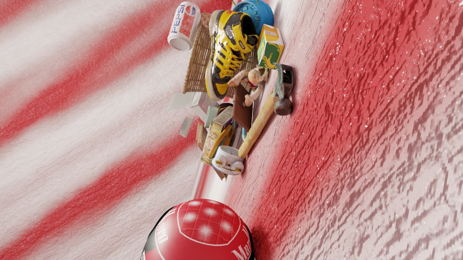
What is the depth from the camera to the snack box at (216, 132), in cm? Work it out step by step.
Edges: (232, 105), (203, 163)
Actual size parallel to the image plane: about 20.0 cm
Size in pixels = sqrt((232 - 203)^2 + (163 - 105)^2) = 65 px
Focal length: about 330 px
Distance from the camera = focal length * actual size / size in pixels = 330 * 20.0 / 65 = 101.5 cm
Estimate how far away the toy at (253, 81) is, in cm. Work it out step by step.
Edges: (266, 67), (245, 106)
Actual size parallel to the image plane: about 10.9 cm
Size in pixels = sqrt((266 - 245)^2 + (106 - 67)^2) = 44 px
Distance from the camera = focal length * actual size / size in pixels = 330 * 10.9 / 44 = 81.8 cm
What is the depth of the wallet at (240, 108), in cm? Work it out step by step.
Edges: (239, 83), (248, 131)
Actual size parallel to the image plane: about 12.8 cm
Size in pixels = sqrt((248 - 239)^2 + (131 - 83)^2) = 49 px
Distance from the camera = focal length * actual size / size in pixels = 330 * 12.8 / 49 = 86.2 cm
